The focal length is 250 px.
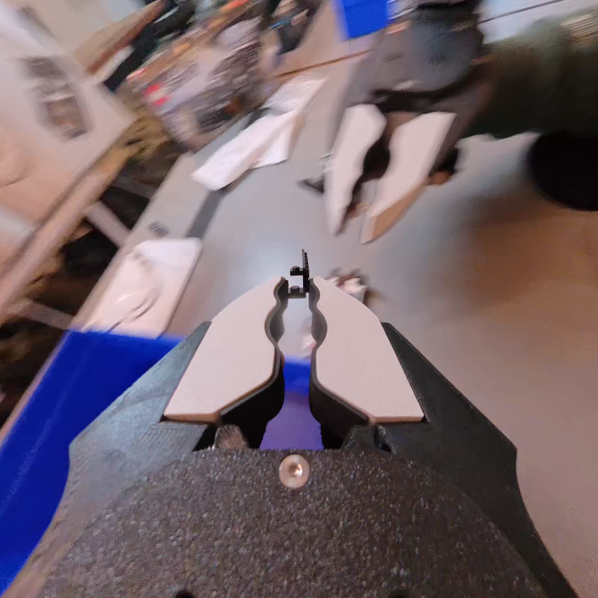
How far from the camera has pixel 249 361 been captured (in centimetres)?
7.7

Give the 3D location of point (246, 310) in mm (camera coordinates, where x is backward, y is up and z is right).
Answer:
(-99, -5, -21)

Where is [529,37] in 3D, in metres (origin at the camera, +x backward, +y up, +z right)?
(-0.197, 0.205, 0.180)

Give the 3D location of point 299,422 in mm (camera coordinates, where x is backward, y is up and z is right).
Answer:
(-248, -122, 1)

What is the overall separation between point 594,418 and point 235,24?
0.725 m

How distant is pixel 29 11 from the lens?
2859mm

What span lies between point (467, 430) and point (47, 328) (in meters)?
2.320

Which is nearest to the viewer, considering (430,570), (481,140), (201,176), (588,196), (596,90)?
(430,570)

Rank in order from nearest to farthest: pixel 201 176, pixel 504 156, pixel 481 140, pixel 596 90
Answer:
1. pixel 596 90
2. pixel 504 156
3. pixel 481 140
4. pixel 201 176

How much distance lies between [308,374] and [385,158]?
0.613 feet

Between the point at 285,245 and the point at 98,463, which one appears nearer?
the point at 98,463

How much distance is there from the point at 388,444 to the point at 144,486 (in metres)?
0.051

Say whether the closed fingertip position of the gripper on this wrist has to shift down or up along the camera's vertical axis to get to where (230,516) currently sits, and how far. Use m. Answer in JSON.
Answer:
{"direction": "down", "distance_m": 0.047}

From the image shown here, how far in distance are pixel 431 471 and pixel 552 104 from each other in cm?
31.8

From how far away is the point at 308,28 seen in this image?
68.5 cm

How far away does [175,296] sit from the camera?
14.89 inches

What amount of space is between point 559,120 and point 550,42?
6.2 cm

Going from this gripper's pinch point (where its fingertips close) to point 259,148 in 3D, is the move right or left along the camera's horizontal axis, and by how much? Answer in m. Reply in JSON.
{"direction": "left", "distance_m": 0.070}

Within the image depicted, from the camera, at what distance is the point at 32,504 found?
23.8 cm

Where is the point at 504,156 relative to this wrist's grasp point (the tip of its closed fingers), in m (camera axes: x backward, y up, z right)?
(-0.164, 0.165, 0.252)

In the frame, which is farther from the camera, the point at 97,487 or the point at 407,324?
the point at 407,324

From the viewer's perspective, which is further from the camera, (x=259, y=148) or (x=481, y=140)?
(x=259, y=148)

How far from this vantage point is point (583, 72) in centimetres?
19.8

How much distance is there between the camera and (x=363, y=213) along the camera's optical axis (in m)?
0.340

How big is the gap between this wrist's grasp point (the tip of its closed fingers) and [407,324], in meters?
0.164

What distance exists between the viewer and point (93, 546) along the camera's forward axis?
0.130ft

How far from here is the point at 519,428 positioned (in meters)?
0.195
